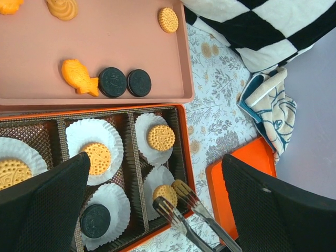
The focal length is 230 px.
The point at (66, 173) or the yellow cookie at pixel (164, 192), farther from camera?
1: the yellow cookie at pixel (164, 192) 2: the point at (66, 173)
1
how far between the point at (279, 190) and the yellow cookie at pixel (164, 192)
1: 6.7 inches 2: 11.9 inches
2
what depth is the point at (160, 236) at
1: 16.6 inches 2: 32.6 inches
1
What is the direct line distance between the pink tray at pixel (40, 42) and the point at (124, 172)?
1: 8.7 inches 2: 19.2 inches 3: 28.5 inches 4: 12.9 inches
1
Need the closer of the orange box at pixel (188, 158) and the pink tray at pixel (40, 42) to the camera.
1: the orange box 2: the pink tray
2
Depth to the point at (279, 190), please.
1: 19.9 inches 2: 11.0 inches 3: 3.4 inches 4: 6.1 inches
3
What distance separates the point at (142, 238) from the camera?
1: 8.3 inches 2: 5.2 inches 3: 3.2 inches 4: 13.2 inches
4
